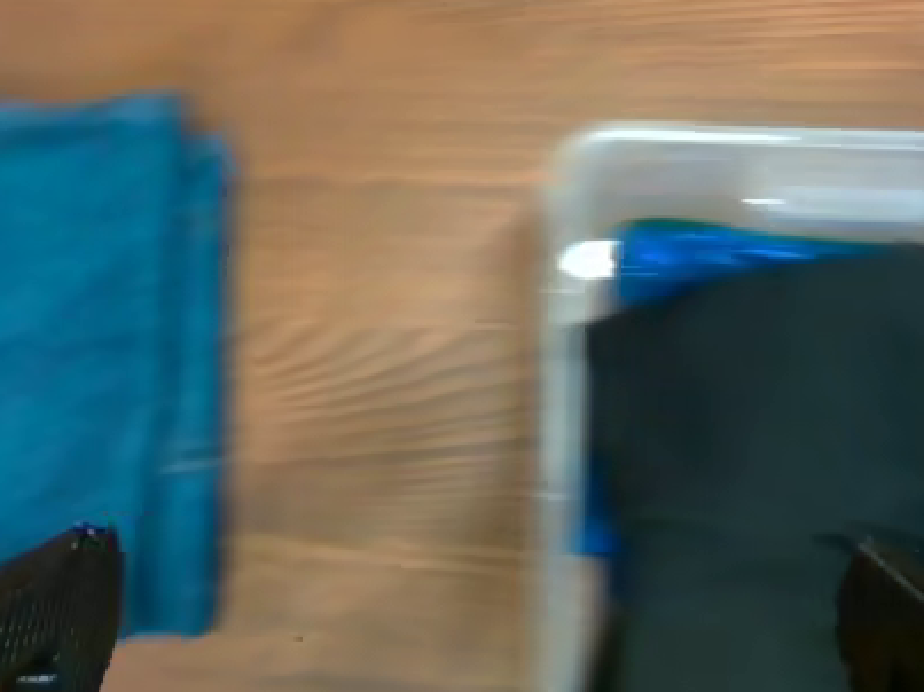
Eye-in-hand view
Q1. How far is the blue cloth at (8,420) from the end of the gripper fingers? Answer in a sentence.
A1. That's about 38 centimeters.

